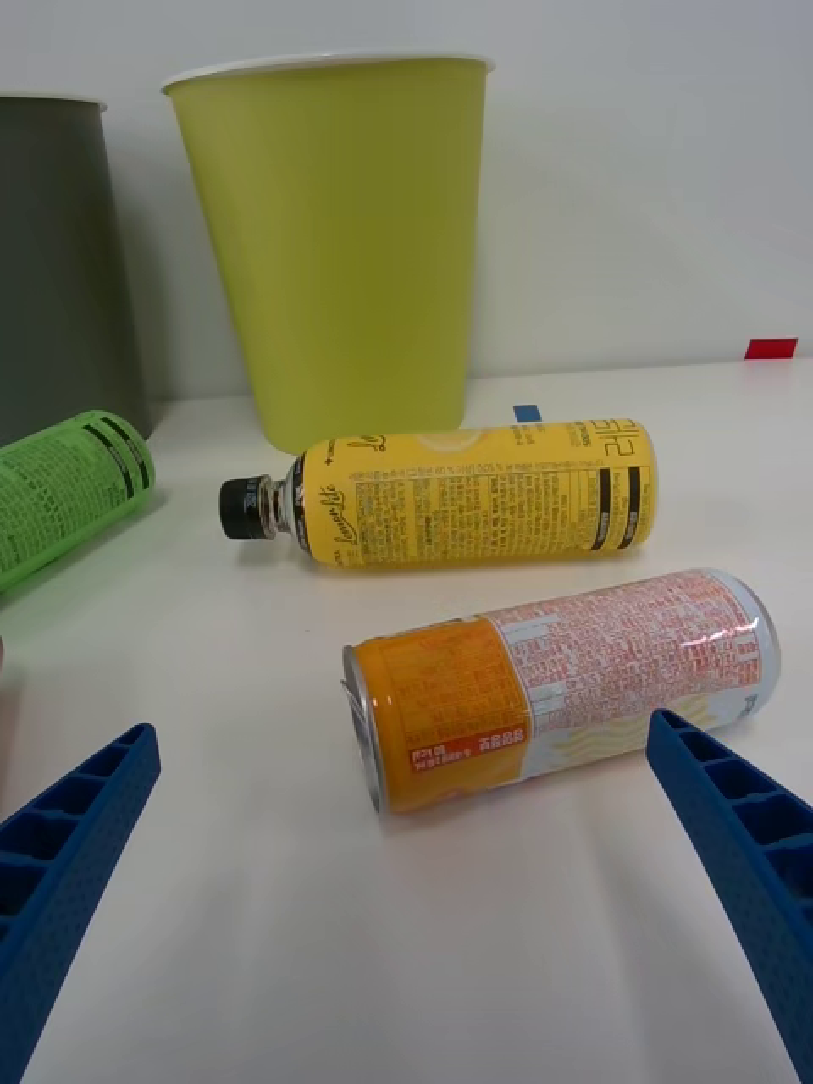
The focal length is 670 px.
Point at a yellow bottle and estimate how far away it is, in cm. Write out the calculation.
Location: (468, 493)
Edge pixels: (220, 515), (656, 482)
Apparent span = sqrt((656 - 220)^2 + (515 - 482)^2) = 437 px
Real span ≈ 20.5 cm
Distance from the camera = focal length * real span / apparent span = 670 * 20.5 / 437 = 31.4 cm
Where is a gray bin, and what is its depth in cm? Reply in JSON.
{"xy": [60, 256], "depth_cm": 42.6}
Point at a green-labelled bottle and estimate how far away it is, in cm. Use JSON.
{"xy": [60, 490], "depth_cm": 34.4}
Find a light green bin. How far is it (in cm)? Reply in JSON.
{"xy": [337, 239], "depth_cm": 38.6}
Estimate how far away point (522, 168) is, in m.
0.523
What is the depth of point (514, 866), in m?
0.194
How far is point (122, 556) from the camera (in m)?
0.368
